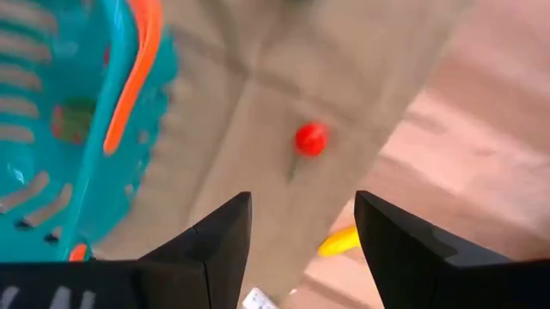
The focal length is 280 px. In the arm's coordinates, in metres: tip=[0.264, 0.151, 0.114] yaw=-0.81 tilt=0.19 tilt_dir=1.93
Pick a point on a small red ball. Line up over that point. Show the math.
Small red ball: pixel (312, 134)
Going straight down, the gripper lands at: (318, 141)
Error right in the image ≈ -0.004 m
Error up in the image ≈ 0.004 m
Image right, in the arm's axes = (cos(yaw), sin(yaw)) = (cos(-0.81), sin(-0.81)) = (0.689, -0.724)
Image up, in the arm's axes = (-sin(yaw), cos(yaw)) = (0.724, 0.689)
Move = error right * image right + error up * image up = -0.004 * (0.689, -0.724) + 0.004 * (0.724, 0.689) = (0.000, 0.006) m
Target = tip + move = (0.264, 0.151) + (0.000, 0.006) = (0.264, 0.157) m
Length of the move = sqrt(0.000^2 + 0.006^2) = 0.006 m
Lined up before moving (within 0.02 m)? 0.006 < 0.02, so yes
